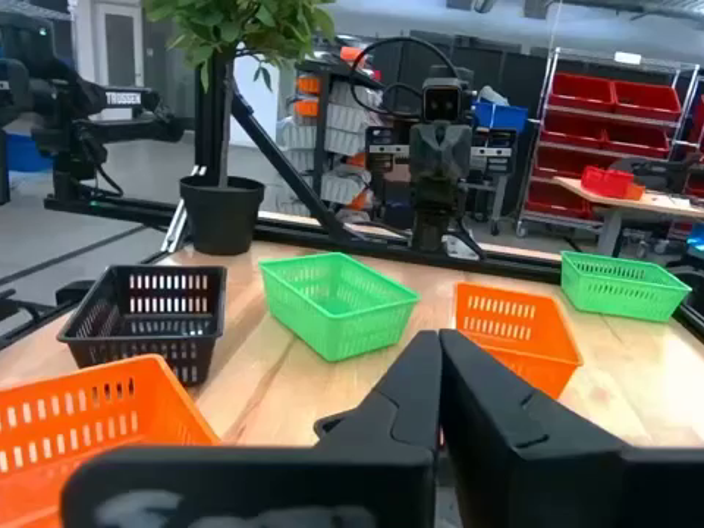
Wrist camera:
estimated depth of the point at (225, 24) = 55.0 cm.
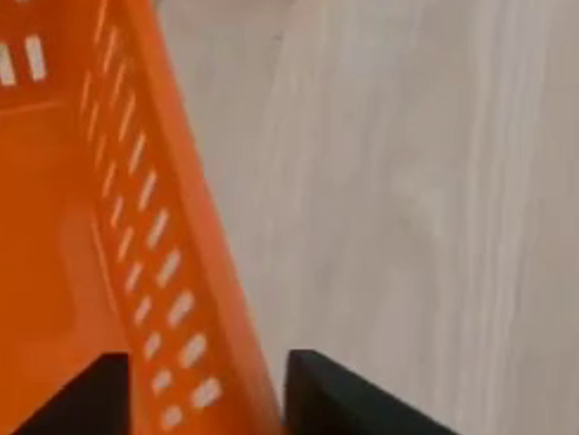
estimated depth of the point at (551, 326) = 26.3 cm.
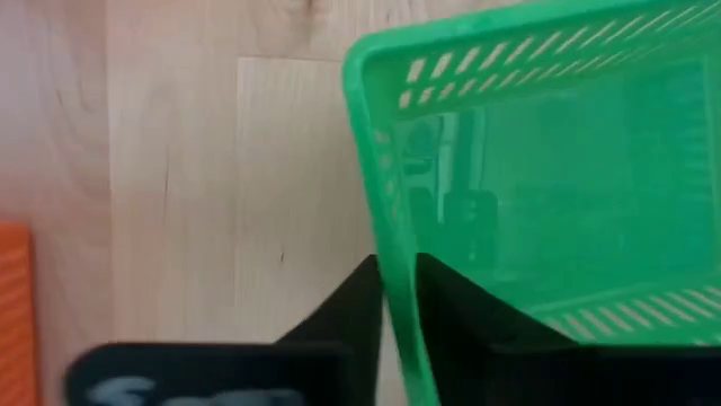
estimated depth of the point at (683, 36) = 12.1 cm.
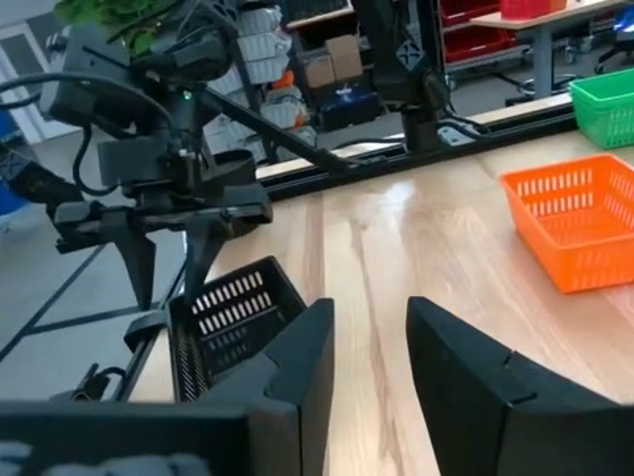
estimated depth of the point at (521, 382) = 6.3 cm.
